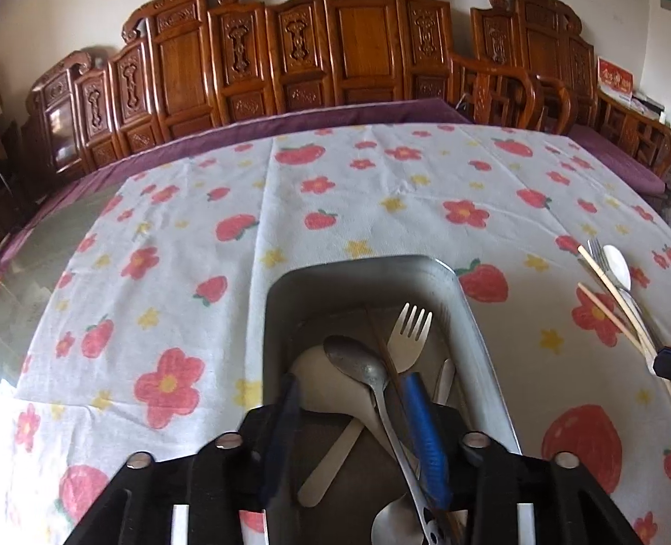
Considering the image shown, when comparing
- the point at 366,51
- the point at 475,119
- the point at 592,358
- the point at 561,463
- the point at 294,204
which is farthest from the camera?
the point at 366,51

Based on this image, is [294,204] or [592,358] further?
[294,204]

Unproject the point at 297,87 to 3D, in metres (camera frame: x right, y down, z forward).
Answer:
(-0.150, -0.706, 1.032)

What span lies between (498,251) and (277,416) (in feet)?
0.901

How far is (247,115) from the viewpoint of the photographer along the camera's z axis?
107.9cm

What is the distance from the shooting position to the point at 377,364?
194 millimetres

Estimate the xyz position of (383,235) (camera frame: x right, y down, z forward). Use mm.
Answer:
(48, -38, 312)

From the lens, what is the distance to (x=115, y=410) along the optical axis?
19.6 centimetres

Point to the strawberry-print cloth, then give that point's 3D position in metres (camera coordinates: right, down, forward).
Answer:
[364,197], at (0.034, -0.090, 0.366)

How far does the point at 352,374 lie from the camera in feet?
0.590

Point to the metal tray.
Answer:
[476, 324]

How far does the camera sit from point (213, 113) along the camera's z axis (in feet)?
3.451

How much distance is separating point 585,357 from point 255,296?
0.290m

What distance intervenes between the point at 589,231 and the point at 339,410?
0.378 meters

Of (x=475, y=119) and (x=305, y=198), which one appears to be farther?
(x=475, y=119)

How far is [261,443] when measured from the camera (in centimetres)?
7.5

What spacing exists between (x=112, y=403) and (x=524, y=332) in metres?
0.352

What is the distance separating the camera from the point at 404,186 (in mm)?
379

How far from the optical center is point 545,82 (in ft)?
2.013

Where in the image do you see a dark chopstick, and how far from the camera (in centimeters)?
(385, 349), 20.9 centimeters
